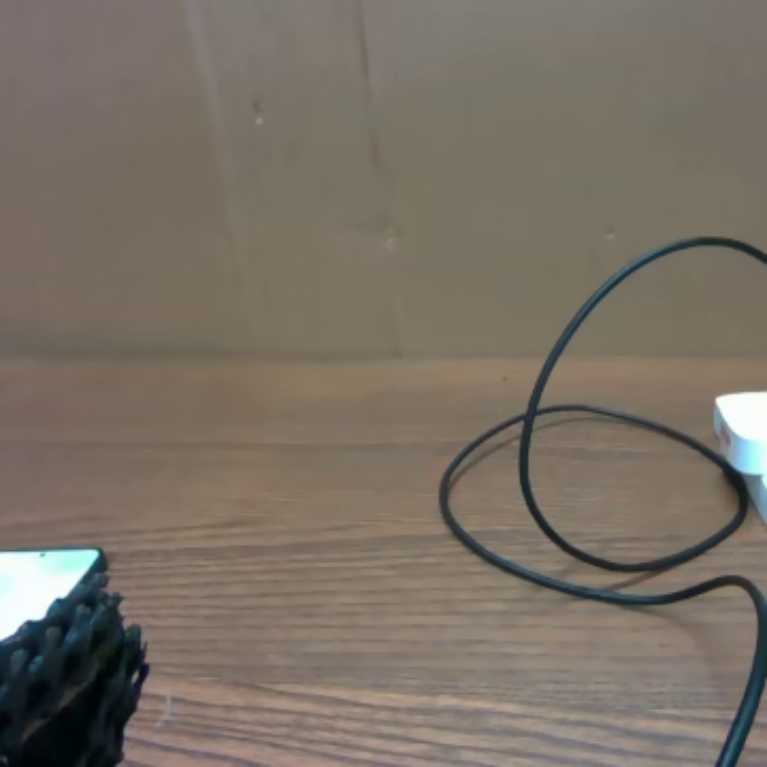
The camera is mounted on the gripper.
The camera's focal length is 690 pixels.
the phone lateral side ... left
